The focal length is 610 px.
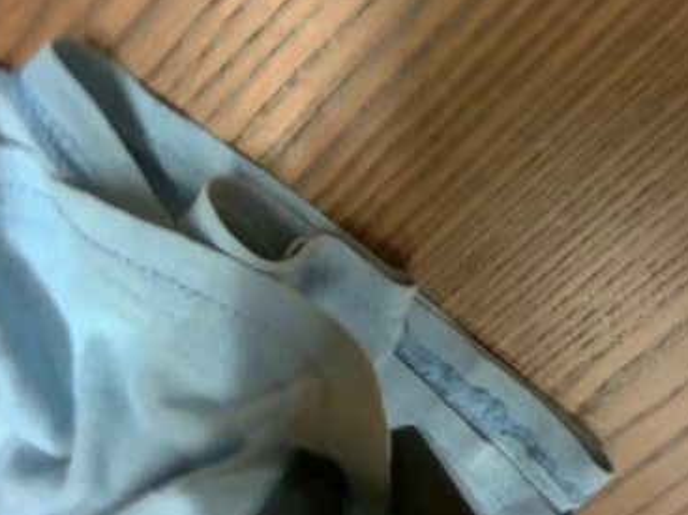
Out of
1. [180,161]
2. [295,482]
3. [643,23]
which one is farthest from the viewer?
[180,161]

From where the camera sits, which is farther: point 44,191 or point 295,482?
point 44,191

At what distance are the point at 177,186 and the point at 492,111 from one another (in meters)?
0.073

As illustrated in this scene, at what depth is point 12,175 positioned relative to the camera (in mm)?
137

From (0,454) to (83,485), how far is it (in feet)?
0.084

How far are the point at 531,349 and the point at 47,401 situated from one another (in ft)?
0.392

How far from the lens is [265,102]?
133 mm

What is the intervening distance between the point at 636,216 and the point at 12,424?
0.520ft

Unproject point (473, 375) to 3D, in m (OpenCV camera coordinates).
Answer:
(0.032, 0.029, 0.149)

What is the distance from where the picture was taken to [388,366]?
14.9 cm

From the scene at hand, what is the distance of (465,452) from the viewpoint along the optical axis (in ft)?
0.512

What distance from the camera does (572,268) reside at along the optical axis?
13.9 centimetres

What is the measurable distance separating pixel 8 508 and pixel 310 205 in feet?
0.373

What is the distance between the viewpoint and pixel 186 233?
139 millimetres

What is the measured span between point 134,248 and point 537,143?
0.092 metres

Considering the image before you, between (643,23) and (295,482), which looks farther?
(643,23)

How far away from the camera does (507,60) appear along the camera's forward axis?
0.124 meters

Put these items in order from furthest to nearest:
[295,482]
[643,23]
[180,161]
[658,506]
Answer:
[658,506] → [180,161] → [643,23] → [295,482]

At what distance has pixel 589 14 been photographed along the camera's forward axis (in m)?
0.119

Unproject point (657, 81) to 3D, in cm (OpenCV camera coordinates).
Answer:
(6.5, -3.7, 12.2)

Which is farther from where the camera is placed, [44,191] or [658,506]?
[658,506]

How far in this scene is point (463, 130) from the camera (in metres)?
0.130

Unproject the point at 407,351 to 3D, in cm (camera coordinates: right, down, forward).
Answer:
(1.6, 2.3, 14.8)
